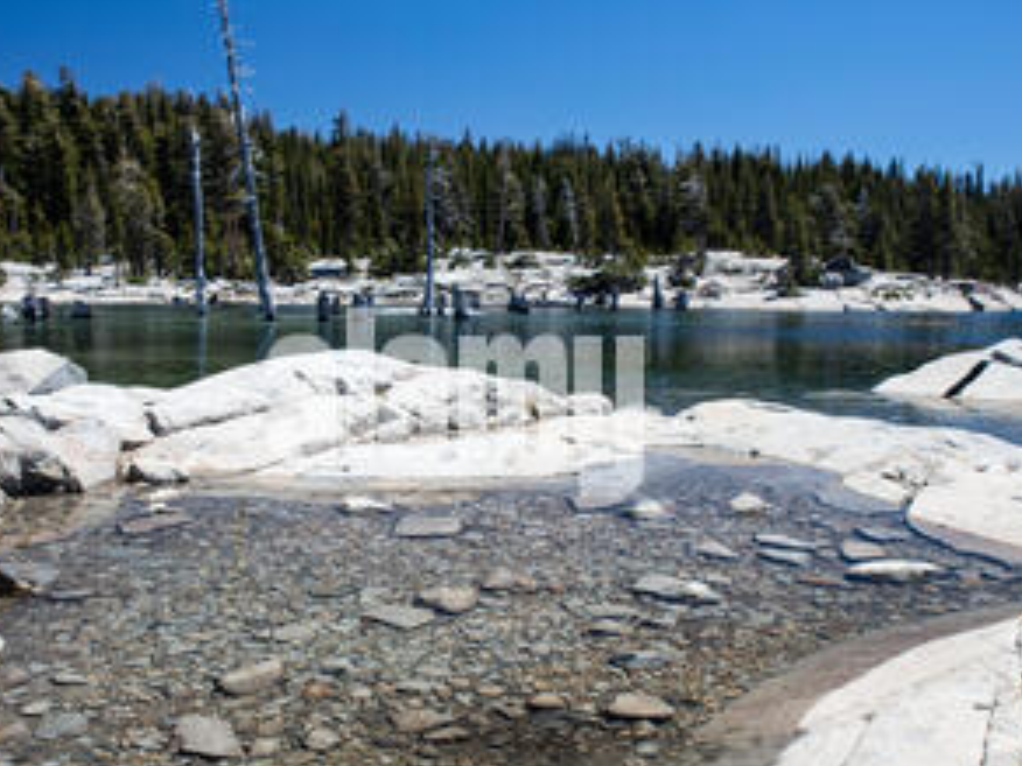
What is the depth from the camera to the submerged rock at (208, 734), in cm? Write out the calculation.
Edges: (173, 734), (240, 741)
Real size across the line of sight ≈ 35.9 cm
Size in the image = √((240 − 173)² + (741 − 734)²) = 67 px
Focal length ≈ 800 px
Depth = focal length × real size / size in the image = 800 × 35.9 / 67 = 428.7 cm
